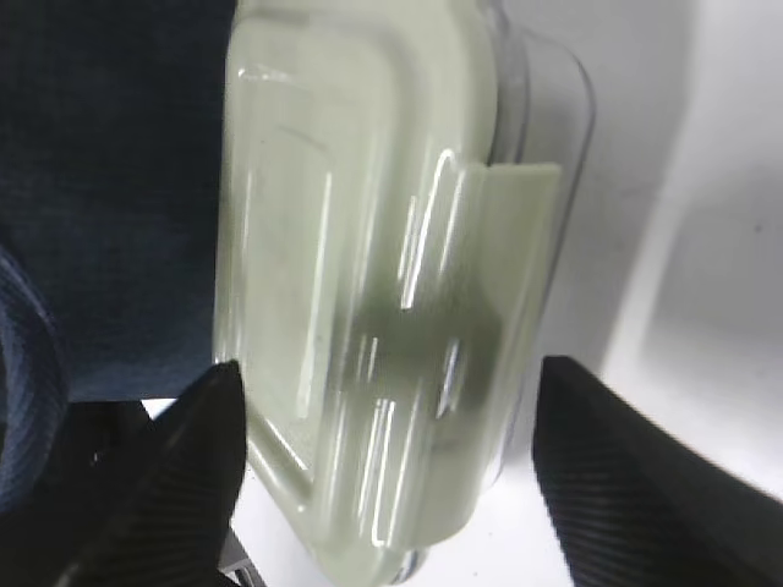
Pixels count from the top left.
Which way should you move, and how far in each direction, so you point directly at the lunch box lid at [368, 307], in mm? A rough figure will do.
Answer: left: 4 millimetres; up: 13 millimetres
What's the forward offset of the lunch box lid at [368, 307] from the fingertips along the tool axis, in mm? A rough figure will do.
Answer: 14 millimetres
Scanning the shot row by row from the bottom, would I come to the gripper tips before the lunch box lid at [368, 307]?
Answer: yes
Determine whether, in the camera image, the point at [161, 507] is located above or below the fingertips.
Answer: below
